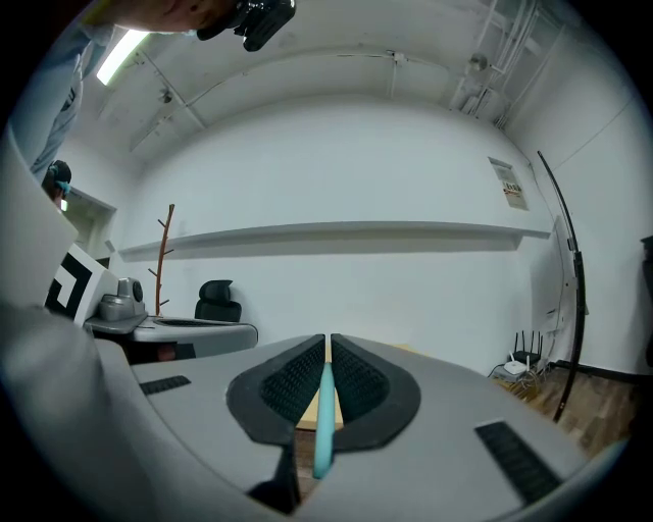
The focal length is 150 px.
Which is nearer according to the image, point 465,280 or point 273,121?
point 465,280

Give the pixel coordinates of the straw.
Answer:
(323, 419)

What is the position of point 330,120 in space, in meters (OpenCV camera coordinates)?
(0.018, -1.166, 1.059)

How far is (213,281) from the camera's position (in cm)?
92.2

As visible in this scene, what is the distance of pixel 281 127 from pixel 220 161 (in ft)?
1.981

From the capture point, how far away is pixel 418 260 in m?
0.938

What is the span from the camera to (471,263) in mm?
899

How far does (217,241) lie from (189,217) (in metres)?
0.331

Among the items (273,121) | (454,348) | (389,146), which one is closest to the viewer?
(454,348)

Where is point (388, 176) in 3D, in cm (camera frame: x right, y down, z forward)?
(39.5, -53.1, 90.8)

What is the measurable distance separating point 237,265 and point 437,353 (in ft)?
4.960

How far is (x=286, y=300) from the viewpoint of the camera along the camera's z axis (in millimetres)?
949

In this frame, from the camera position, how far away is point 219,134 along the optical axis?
116.3 centimetres

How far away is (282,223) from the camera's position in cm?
89.0

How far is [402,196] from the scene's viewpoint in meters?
0.873

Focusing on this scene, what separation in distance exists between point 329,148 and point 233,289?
122.8 cm

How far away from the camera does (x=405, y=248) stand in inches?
37.80
